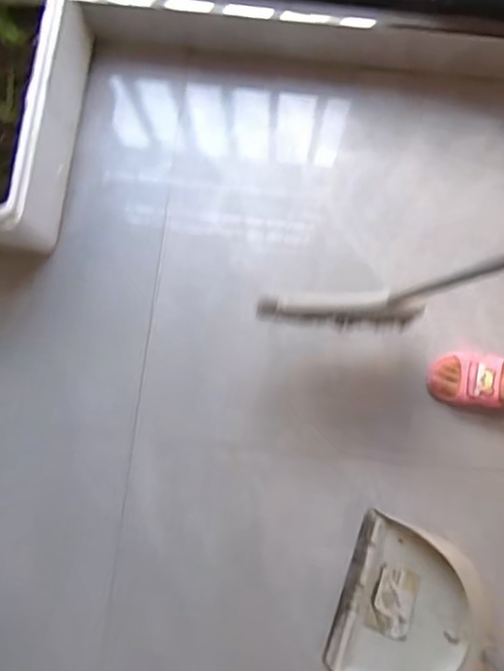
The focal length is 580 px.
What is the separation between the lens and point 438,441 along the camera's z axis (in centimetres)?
101.1

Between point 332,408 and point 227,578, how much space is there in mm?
331

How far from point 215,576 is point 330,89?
0.956 meters

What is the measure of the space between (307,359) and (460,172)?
47.9 centimetres

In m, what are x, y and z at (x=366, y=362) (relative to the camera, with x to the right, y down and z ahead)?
(0.206, 0.044, 1.035)

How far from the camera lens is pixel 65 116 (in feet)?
3.451

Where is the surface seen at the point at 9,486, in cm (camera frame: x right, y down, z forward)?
(-42.9, 26.1, 108.5)

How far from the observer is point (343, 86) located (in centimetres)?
114.6

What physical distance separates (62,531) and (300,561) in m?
0.410

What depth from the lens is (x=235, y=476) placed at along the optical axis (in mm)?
1036

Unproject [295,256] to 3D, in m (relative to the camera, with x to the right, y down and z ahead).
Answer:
(0.084, -0.154, 1.079)

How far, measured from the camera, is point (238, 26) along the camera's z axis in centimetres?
101.8

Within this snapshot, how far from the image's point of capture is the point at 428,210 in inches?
42.68

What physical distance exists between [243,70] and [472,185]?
1.722 feet

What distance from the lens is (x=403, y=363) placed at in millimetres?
1025

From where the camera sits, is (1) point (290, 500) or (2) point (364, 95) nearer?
(1) point (290, 500)

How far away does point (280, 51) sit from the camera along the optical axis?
107.0cm

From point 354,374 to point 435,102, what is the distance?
591 millimetres

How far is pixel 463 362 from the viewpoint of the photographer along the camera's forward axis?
991 millimetres

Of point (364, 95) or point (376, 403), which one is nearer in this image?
point (376, 403)
